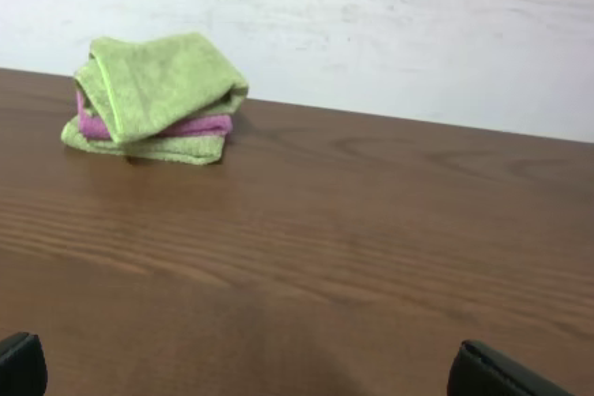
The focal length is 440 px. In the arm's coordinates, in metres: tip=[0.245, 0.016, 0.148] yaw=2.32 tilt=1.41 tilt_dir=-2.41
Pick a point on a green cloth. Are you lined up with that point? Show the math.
Green cloth: at (154, 82)
Going straight down, the gripper lands: below the picture
Error right in the picture ≈ -0.083 m
Error up in the picture ≈ 0.371 m
Picture right, in the arm's axes = (cos(yaw), sin(yaw)) = (cos(2.32), sin(2.32)) = (-0.681, 0.732)
Picture up, in the arm's axes = (-sin(yaw), cos(yaw)) = (-0.732, -0.681)
Move = error right × picture right + error up × picture up = -0.083 × (-0.681, 0.732) + 0.371 × (-0.732, -0.681) = (-0.215, -0.313) m
Target = tip + move = (0.245, 0.016) + (-0.215, -0.313) = (0.030, -0.297) m
Distance to move = √((-0.215)² + (-0.313)²) = 0.380 m
Lined up (within 0.02 m)? 0.380 ≥ 0.02, so no
